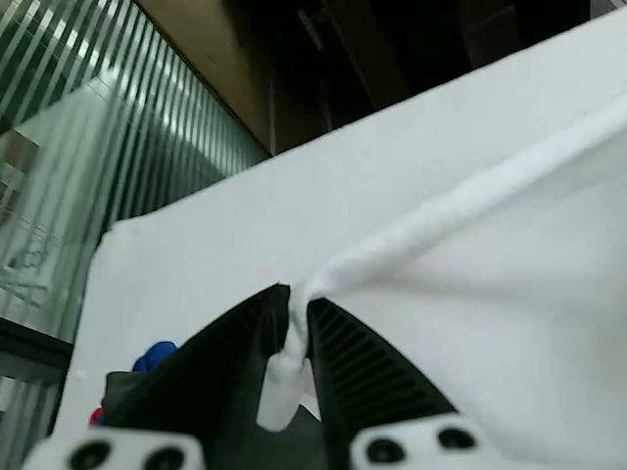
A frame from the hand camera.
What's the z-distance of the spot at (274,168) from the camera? Measured from the camera, the spot at (274,168) is 21.4 inches away.
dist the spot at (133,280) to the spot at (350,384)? distance from the spot at (133,280) to the spot at (350,384) is roughly 20.0 inches
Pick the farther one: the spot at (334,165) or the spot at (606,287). Comparing how far the spot at (334,165) and the spot at (606,287) are from the camera, the farther is the spot at (334,165).
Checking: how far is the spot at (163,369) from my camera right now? The range from the camera to the spot at (163,369) is 3.7 inches.
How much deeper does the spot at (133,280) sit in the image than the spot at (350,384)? Behind the spot at (350,384), at a greater camera distance, sits the spot at (133,280), by 18.0 inches.
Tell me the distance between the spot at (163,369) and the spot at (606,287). A straight line from the spot at (163,369) to the spot at (606,287) would be 13.2 inches long.
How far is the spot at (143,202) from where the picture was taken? The camera sees the spot at (143,202) at a depth of 32.4 inches.
